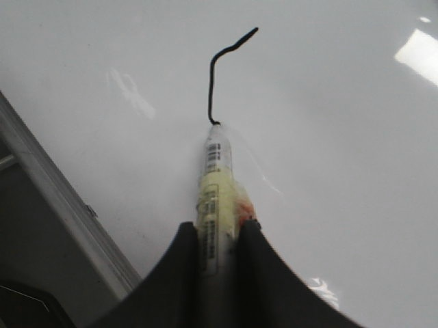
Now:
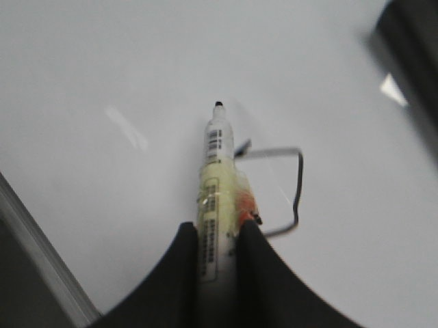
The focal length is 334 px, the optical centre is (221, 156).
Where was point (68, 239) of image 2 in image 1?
[66, 150]
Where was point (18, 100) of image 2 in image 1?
[16, 9]
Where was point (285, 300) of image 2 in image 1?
on the gripper
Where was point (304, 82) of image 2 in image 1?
out of view
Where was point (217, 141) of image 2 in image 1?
moved
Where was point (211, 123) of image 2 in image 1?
moved
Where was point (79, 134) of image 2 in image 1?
[77, 43]
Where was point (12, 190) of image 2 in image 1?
[10, 103]
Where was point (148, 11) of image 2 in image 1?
out of view
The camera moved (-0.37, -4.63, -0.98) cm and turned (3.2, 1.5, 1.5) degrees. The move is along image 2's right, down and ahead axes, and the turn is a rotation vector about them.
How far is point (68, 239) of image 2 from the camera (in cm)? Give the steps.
Same point in image 1: (66, 150)
Lens distortion: small
Without the rotation = (66, 150) rotated by (-3.2, -1.5, -1.5) degrees = (55, 173)
Parallax in y = 173 - 239 = -66 px
Pixels from centre = 173 - 156 = 17 px
Depth = (focal length · move down - pixels from centre · move ahead) / parallax = (334 · (-4.63) - 17 · (-0.98)) / (-66) = (-1546.42 - (-16.66)) / (-66) = -1529.76 / (-66) = 23.2 cm
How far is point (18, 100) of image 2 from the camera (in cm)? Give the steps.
Same point in image 1: (16, 9)
Lens distortion: small
Without the rotation = (16, 9) rotated by (-3.2, -1.5, -1.5) degrees = (5, 34)
Parallax in y = 34 - 100 = -66 px
Pixels from centre = 34 - 156 = -122 px
Depth = (focal length · move down - pixels from centre · move ahead) / parallax = (334 · (-4.63) - (-122) · (-0.98)) / (-66) = (-1546.42 - 119.56) / (-66) = -1665.98 / (-66) = 25.2 cm
